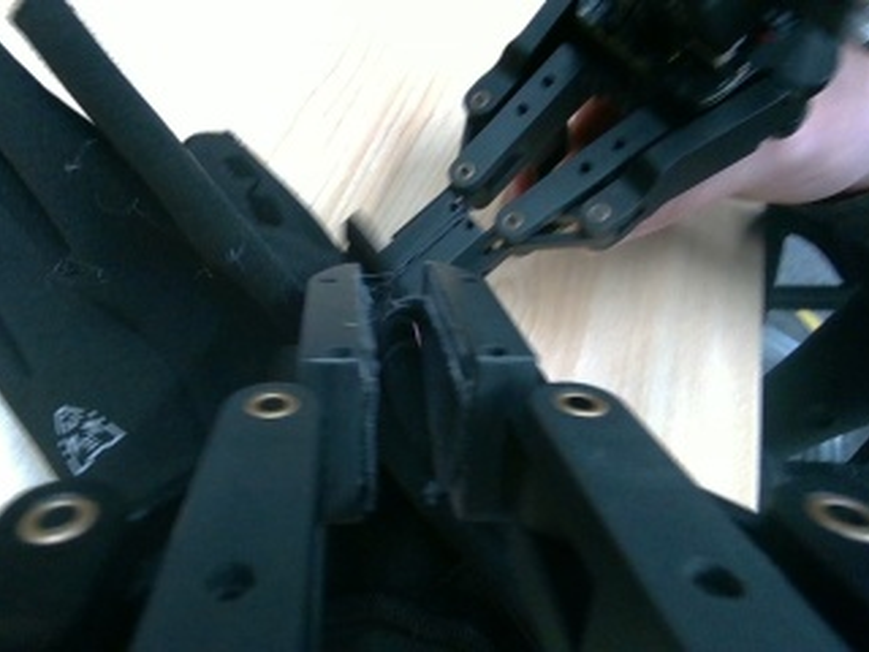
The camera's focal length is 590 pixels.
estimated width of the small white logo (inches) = 0.6
